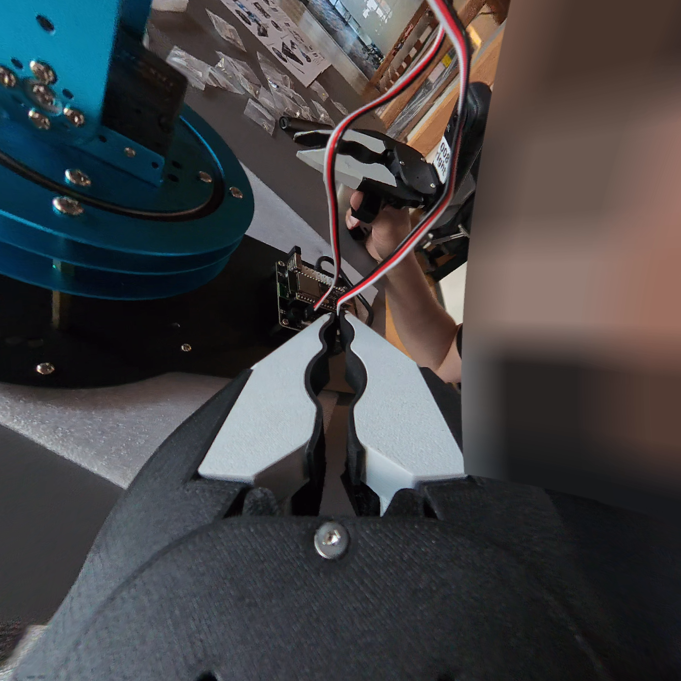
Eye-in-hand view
Which is the closer of the two, the black baseplate near (110, 342) or the small green circuit board near (294, 287)?
A: the black baseplate
B: the small green circuit board
Answer: A
Which is the closer of the two, the surface at (380, 210) or the surface at (236, 521)?
A: the surface at (236, 521)
B: the surface at (380, 210)
Answer: A
Which is the closer of the two, the surface at (307, 577) or the surface at (70, 15)?
A: the surface at (70, 15)
B: the surface at (307, 577)
Answer: B
Which is the closer of the two, the surface at (36, 333) or the surface at (197, 315)?
A: the surface at (36, 333)
B: the surface at (197, 315)
Answer: A
Camera-to-surface at (335, 111) range?
A: 2371 mm
B: 4569 mm
C: 1231 mm
D: 639 mm
Answer: D
